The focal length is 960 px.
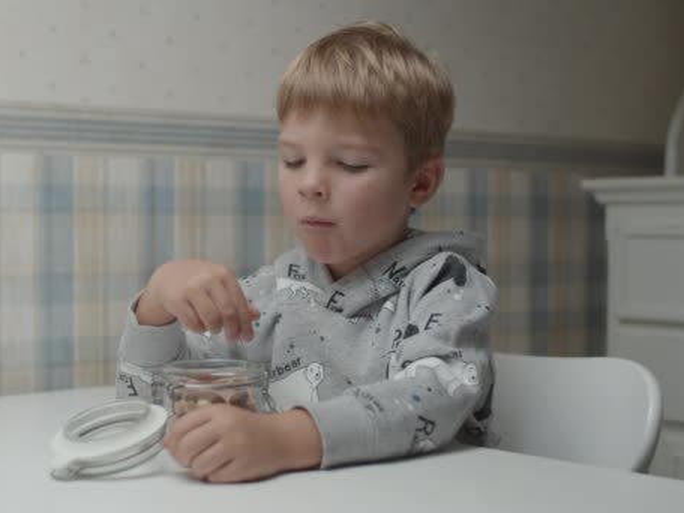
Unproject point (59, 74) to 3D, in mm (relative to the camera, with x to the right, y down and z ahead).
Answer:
(-423, -273, 1438)

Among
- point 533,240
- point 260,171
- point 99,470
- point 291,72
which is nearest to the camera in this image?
point 99,470

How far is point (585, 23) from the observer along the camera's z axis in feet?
6.89

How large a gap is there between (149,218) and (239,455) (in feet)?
2.97

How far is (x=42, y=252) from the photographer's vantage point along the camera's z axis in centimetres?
143

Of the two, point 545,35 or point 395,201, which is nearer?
point 395,201

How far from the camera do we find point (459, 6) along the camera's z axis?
1.89 metres

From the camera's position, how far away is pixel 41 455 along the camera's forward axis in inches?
31.2

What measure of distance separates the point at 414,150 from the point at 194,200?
0.63 metres

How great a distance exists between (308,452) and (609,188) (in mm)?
1289

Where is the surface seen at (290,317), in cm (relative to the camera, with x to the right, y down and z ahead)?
(-6, 7, 104)

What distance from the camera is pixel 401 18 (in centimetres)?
181

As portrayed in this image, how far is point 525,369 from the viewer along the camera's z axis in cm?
111

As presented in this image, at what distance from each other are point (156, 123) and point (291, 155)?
1.98 feet

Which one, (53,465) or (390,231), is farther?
(390,231)

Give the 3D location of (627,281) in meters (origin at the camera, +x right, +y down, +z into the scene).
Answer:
(0.55, 0.05, 1.86)

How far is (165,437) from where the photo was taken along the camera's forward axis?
72cm

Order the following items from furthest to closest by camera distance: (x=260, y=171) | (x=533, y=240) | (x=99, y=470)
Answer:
(x=533, y=240), (x=260, y=171), (x=99, y=470)

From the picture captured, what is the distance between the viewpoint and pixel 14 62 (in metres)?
1.40

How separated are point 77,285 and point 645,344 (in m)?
1.05

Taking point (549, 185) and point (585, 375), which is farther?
point (549, 185)

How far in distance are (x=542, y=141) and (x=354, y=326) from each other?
45.1 inches

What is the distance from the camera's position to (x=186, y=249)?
157 cm
